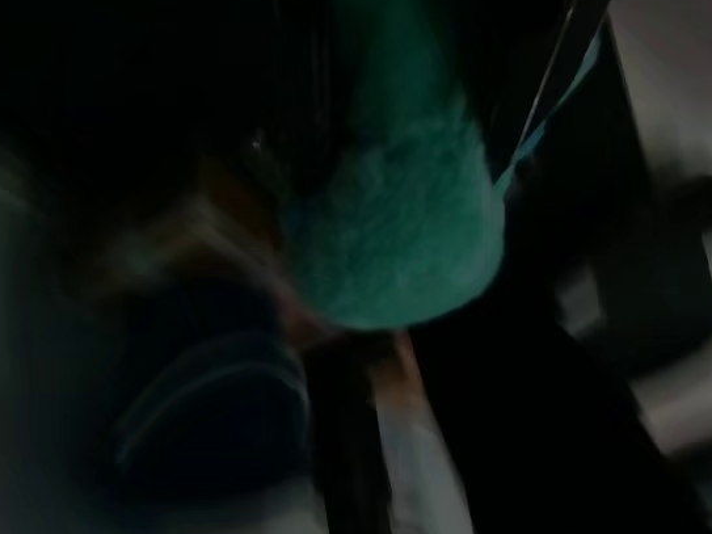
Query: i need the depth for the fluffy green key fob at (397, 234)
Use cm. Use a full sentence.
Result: From where the picture was taken, the fluffy green key fob at (397, 234) is about 7.5 centimeters away.
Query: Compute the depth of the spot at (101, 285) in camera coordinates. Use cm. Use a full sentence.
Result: From where the picture was taken, the spot at (101, 285) is about 86.7 centimeters away.
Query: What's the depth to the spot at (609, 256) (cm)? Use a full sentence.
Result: Along the camera's viewing axis, the spot at (609, 256) is 109.2 centimeters out.
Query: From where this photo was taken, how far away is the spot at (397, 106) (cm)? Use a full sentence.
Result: The spot at (397, 106) appears at a camera distance of 6.8 centimeters.
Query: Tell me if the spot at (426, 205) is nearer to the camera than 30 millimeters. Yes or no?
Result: no
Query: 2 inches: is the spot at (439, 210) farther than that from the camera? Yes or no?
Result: yes
